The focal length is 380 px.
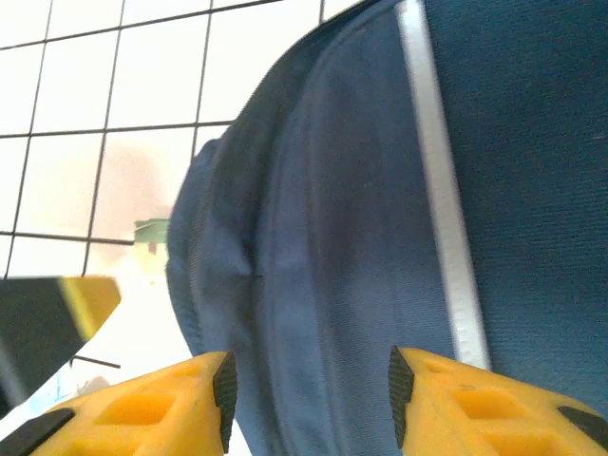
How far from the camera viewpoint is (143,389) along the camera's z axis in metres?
0.07

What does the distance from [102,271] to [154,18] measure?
22.9 centimetres

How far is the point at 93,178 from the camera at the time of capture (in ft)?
1.10

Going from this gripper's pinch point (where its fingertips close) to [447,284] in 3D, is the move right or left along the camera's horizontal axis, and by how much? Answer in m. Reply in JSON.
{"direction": "right", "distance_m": 0.052}

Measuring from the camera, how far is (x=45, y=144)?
36.3cm

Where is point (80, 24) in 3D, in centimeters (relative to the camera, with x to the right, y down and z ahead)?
(-22.1, -20.5, 36.7)

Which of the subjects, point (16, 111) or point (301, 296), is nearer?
point (301, 296)

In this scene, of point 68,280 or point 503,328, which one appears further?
point 68,280

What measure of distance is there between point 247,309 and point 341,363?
5.7 cm

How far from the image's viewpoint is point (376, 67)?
0.552 feet

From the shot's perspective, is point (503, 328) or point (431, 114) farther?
point (431, 114)

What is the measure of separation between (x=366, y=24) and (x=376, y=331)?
0.455 ft

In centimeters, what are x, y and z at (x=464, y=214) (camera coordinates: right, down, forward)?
(6.0, -0.7, 14.0)

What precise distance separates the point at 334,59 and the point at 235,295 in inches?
4.99

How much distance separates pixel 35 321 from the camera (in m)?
0.17

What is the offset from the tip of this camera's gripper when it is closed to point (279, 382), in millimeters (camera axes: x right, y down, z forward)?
(-13, 37, 85)

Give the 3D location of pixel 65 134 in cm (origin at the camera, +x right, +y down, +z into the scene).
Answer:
(-22.8, -9.3, 35.5)

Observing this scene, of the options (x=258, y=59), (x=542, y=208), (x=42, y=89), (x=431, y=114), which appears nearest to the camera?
(x=542, y=208)

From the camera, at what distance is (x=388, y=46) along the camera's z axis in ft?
0.55

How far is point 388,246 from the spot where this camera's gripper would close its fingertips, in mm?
74

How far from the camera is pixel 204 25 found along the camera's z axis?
314 millimetres

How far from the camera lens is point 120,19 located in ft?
1.15

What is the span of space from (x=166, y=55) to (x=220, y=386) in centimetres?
32.2

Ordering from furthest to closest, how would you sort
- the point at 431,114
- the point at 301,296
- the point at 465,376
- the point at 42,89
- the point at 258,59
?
the point at 42,89 > the point at 258,59 > the point at 301,296 > the point at 431,114 > the point at 465,376

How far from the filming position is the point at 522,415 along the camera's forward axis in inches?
2.42

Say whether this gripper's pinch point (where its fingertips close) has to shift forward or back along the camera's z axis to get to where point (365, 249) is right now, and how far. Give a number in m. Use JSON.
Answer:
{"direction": "forward", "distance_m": 0.065}

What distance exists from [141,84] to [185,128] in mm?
70
